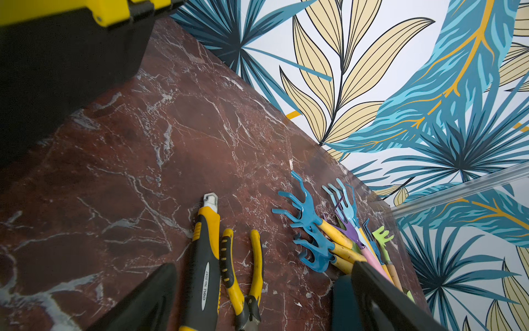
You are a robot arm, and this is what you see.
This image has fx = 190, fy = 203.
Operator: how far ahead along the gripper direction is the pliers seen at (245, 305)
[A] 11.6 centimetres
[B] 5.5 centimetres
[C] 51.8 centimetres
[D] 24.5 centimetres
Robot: [B]
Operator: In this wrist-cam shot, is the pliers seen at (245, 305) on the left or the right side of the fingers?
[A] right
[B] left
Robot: [B]
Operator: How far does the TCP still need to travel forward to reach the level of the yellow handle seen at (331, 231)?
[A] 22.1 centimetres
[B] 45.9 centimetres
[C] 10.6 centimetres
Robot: [A]
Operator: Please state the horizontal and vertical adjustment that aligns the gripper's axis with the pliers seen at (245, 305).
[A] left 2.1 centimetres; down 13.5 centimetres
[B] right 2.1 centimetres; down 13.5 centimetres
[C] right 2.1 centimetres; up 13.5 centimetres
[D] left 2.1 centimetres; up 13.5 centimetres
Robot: [A]
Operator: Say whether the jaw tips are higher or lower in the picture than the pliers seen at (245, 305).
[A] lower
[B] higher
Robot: [B]
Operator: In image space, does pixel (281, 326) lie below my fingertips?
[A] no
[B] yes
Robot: [B]
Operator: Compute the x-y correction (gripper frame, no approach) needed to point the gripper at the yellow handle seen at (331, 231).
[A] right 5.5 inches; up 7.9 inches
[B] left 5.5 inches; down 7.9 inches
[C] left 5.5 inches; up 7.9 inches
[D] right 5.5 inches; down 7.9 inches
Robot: [D]
